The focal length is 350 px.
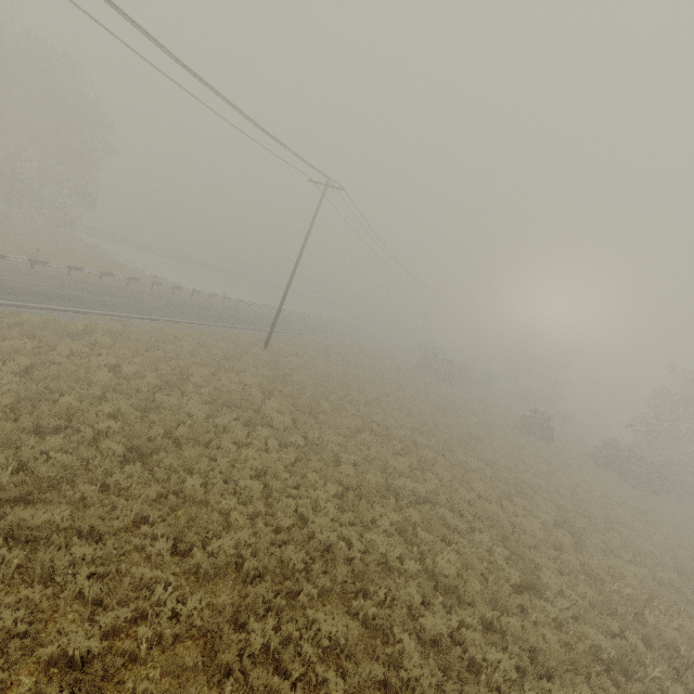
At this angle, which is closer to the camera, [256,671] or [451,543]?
[256,671]

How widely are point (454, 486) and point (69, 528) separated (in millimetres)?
13304

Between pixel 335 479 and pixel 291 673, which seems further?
pixel 335 479

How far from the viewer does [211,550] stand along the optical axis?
7.05 meters

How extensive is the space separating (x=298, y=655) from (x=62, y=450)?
696cm

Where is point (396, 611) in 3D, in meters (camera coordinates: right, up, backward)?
(1.02, -5.44, -7.15)

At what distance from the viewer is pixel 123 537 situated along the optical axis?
23.1ft

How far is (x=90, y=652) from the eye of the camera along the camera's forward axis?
16.3 feet

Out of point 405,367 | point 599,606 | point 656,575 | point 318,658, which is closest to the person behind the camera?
point 318,658

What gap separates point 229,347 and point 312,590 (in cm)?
1631

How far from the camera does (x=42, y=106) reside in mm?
30797

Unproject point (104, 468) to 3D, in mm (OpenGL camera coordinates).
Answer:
(-5909, -2975, -8461)

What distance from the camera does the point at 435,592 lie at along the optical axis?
29.2 ft

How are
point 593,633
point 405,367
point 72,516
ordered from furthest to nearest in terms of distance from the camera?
point 405,367 > point 593,633 > point 72,516

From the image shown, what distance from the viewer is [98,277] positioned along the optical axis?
26.1 metres

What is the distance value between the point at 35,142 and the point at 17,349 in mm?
33235

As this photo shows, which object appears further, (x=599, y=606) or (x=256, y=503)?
(x=599, y=606)

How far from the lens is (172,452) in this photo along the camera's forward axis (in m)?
10.0

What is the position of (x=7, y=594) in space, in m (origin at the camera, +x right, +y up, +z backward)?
(-5.26, -3.83, -5.37)

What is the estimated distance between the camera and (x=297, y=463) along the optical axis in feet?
40.4
